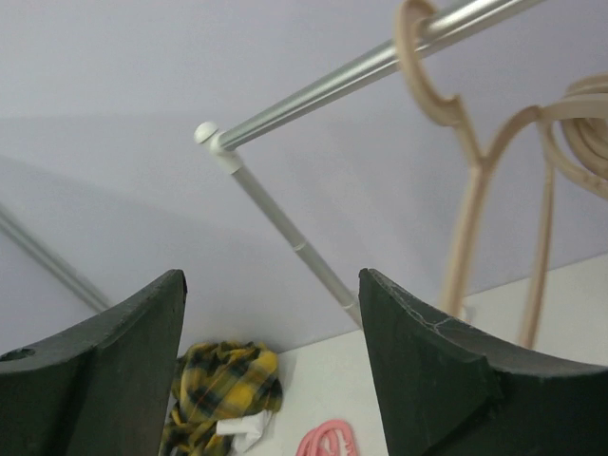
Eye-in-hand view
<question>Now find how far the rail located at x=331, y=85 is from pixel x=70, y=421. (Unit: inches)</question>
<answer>11.1 in</answer>
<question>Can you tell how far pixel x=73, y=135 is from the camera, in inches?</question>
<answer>29.2 in</answer>
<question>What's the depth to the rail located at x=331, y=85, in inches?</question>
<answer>11.9 in</answer>
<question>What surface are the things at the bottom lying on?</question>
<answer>A plain white surface.</answer>
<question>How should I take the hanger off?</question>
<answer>Grip the beige hanger near its neck and lift its hook up clear of the metal bar.</answer>
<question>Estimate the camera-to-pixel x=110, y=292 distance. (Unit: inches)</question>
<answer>39.0 in</answer>
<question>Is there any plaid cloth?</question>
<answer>Yes, a dark and yellow plaid cloth is lying in the background.</answer>
